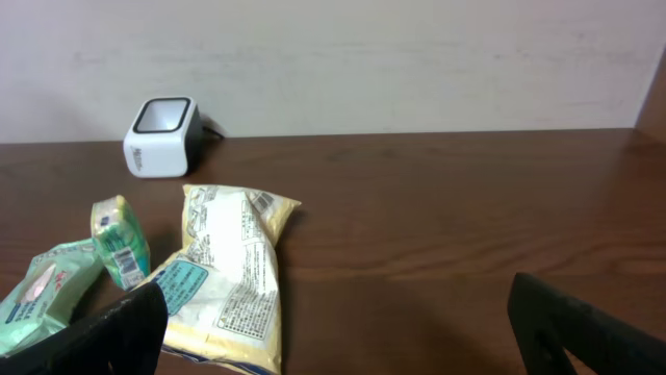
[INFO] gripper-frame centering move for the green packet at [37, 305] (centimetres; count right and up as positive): (-23.1, -12.4)
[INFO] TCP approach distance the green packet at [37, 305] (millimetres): 127
